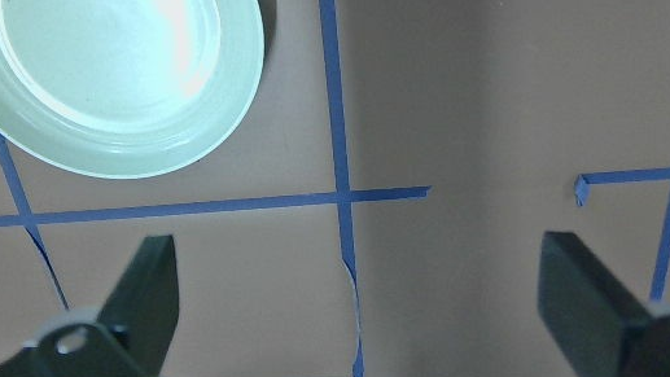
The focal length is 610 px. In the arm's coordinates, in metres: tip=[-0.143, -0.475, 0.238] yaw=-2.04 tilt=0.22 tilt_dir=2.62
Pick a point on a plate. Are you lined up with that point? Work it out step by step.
Plate: pixel (100, 25)
Going straight down, the gripper lands at: (342, 4)
Offset right in the image: about -0.151 m
Offset up in the image: about -0.009 m
Image right, in the arm's axes = (cos(yaw), sin(yaw)) = (cos(-2.04), sin(-2.04)) = (-0.452, -0.892)
Image up, in the arm's axes = (-sin(yaw), cos(yaw)) = (0.892, -0.452)
Move = offset right * image right + offset up * image up = -0.151 * (-0.452, -0.892) + (-0.009) * (0.892, -0.452) = (0.060, 0.139) m
New position = tip + move = (-0.143, -0.475) + (0.060, 0.139) = (-0.083, -0.336) m
Length of the move = sqrt(0.060^2 + 0.139^2) = 0.151 m
Lined up (within 0.02 m)? 0.151 >= 0.02, so no
